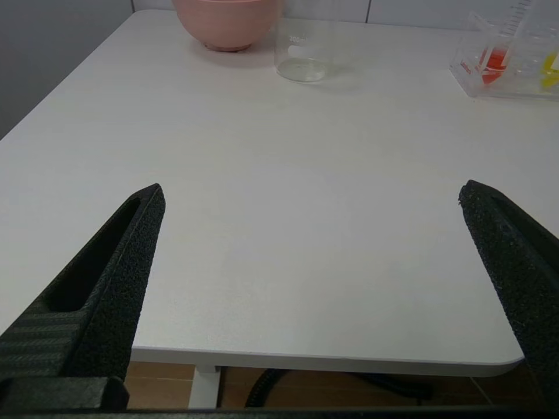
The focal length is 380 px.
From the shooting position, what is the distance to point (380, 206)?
1.010 ft

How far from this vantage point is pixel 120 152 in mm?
344

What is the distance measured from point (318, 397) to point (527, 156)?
73.9 cm

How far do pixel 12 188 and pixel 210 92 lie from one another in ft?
0.70

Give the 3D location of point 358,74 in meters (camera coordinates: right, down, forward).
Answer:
(0.100, -0.171, 0.471)

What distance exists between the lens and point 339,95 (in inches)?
16.84

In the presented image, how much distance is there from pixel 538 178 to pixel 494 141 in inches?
2.35

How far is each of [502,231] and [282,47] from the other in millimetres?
443

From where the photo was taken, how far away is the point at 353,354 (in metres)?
0.22

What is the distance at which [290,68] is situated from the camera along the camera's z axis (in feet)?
1.55

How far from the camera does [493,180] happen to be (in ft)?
1.10

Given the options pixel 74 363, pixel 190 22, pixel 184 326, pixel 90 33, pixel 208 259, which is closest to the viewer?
pixel 74 363

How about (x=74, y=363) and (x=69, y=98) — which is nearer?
(x=74, y=363)

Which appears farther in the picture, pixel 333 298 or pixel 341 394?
pixel 341 394

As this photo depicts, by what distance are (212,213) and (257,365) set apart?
12.1 cm

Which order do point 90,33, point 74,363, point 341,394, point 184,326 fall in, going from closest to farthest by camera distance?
point 74,363 → point 184,326 → point 90,33 → point 341,394

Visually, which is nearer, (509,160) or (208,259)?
(208,259)

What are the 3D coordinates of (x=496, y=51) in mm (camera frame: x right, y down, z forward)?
(259, -189, 439)

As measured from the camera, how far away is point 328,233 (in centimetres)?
28.6

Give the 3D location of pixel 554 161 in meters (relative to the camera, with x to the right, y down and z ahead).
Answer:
(0.267, -0.047, 0.357)

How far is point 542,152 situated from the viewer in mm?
367

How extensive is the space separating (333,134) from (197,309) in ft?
0.73

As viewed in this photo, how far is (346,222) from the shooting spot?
0.29m
